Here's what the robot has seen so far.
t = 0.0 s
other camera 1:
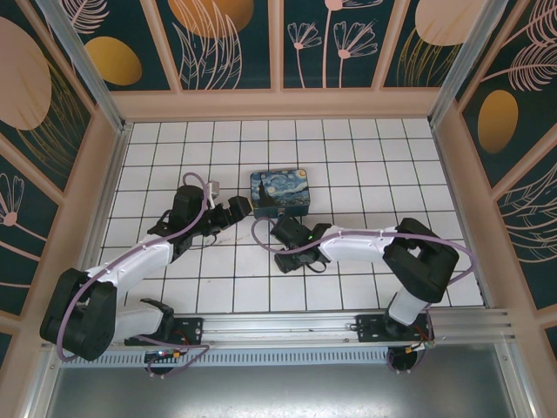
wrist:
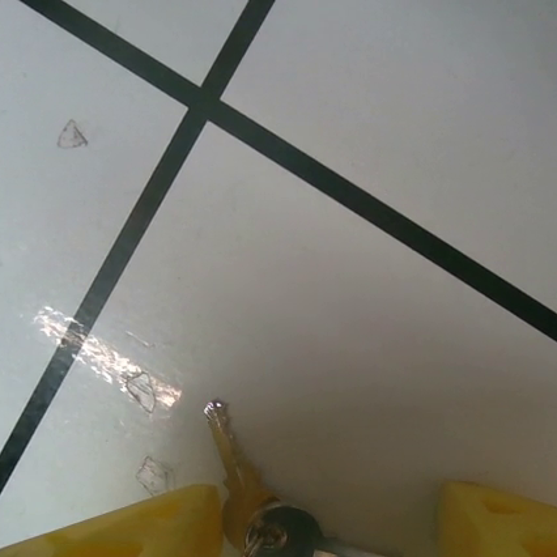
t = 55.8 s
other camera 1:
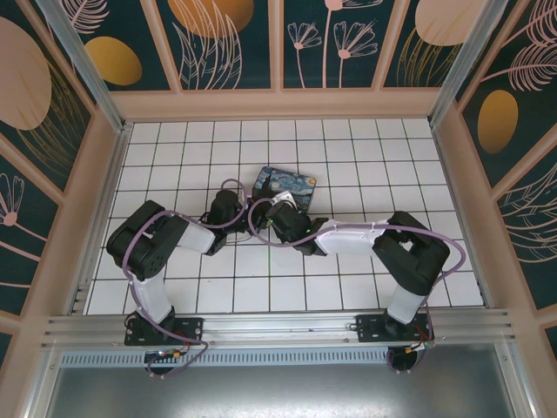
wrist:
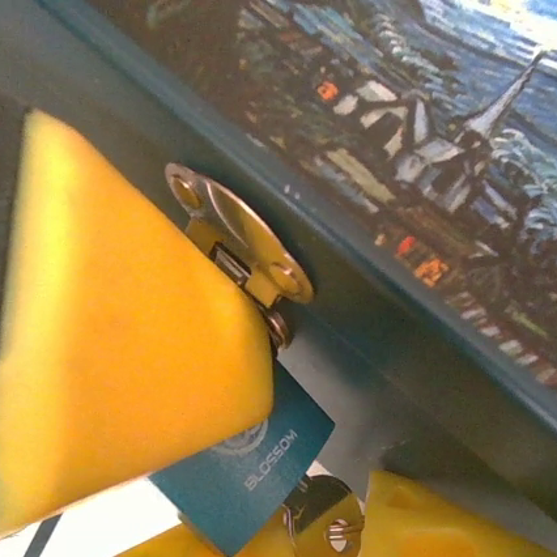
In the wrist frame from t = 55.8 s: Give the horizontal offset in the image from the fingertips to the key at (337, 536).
Close to 0.1 cm right.

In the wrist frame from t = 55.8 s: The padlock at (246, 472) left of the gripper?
Yes.

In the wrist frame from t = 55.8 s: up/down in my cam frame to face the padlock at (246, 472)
Up, toward the padlock at (246, 472).

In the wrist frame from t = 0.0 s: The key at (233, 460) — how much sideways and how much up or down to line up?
Go 1.8 cm left and 0.6 cm up.

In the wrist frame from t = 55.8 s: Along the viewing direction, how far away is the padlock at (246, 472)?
I'd say 6.9 cm.

